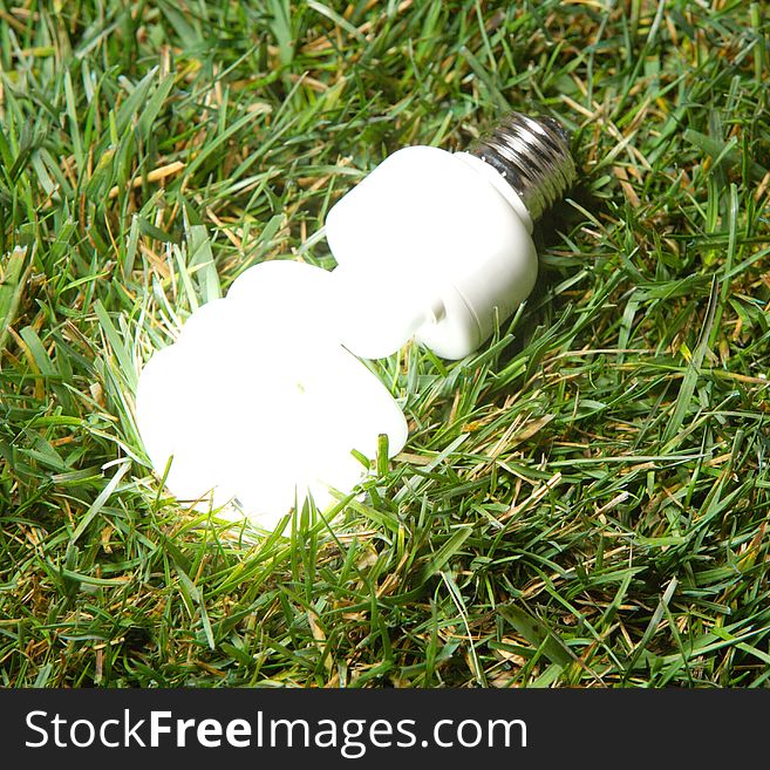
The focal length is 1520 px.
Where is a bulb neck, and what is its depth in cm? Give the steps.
Location: (529, 158)
Endpoints: (497, 123), (561, 196)
Size in the image = √((561 − 497)² + (196 − 123)²) = 97 px
Actual size ≈ 2.5 cm
Depth = focal length × actual size / size in the image = 1520 × 2.5 / 97 = 39.2 cm
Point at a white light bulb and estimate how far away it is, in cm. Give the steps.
Location: (375, 300)
Endpoints: (168, 486), (561, 131)
Size in the image = √((561 − 168)² + (486 − 131)²) = 530 px
Actual size ≈ 12.7 cm
Depth = focal length × actual size / size in the image = 1520 × 12.7 / 530 = 36.4 cm
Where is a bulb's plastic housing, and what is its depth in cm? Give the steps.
Location: (429, 254)
Endpoints: (354, 351), (495, 170)
Size in the image = √((495 − 354)² + (351 − 170)²) = 229 px
Actual size ≈ 5.6 cm
Depth = focal length × actual size / size in the image = 1520 × 5.6 / 229 = 37.2 cm
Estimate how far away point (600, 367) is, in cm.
40.8
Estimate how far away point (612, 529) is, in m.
0.40
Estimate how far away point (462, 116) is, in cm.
43.6
